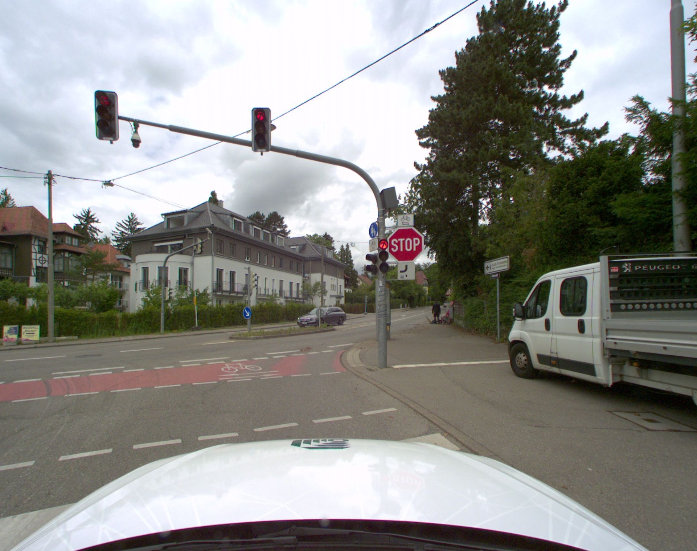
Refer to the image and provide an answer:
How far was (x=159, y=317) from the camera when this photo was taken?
24436 millimetres

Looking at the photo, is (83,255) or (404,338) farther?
(83,255)

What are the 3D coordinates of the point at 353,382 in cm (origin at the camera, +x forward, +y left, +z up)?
(712, -7, -217)

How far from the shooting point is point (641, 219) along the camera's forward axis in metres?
8.04

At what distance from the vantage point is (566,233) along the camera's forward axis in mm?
10313

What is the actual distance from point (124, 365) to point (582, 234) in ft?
42.7

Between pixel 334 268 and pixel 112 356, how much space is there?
55.3m

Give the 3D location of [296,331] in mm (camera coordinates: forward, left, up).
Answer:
(19004, 2910, -3094)

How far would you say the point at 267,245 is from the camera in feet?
145

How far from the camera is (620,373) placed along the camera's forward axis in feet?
18.2

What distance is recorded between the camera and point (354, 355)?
431 inches

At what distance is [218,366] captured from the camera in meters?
8.79

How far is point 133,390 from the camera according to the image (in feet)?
19.8

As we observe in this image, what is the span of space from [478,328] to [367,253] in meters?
10.2

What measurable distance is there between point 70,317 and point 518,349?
24.9 meters

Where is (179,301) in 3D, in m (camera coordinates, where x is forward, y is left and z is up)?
(31.50, 15.95, -2.40)

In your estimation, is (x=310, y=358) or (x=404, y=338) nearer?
(x=310, y=358)

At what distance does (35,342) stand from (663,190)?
2709cm

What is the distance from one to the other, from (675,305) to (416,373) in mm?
4392

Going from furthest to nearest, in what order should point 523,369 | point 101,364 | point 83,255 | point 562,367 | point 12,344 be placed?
point 83,255 > point 12,344 > point 101,364 > point 523,369 > point 562,367

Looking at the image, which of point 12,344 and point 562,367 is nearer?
point 562,367

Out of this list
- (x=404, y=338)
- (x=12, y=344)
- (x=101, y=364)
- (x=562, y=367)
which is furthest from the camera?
(x=12, y=344)

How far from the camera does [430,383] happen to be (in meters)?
6.92
